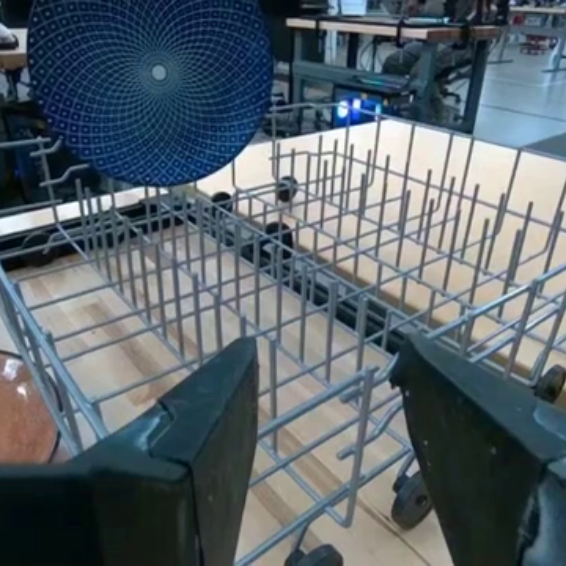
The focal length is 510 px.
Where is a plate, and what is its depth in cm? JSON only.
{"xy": [151, 69], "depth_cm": 46.9}
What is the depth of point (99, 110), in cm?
47.1
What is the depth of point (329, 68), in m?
3.537
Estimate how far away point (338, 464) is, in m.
0.387
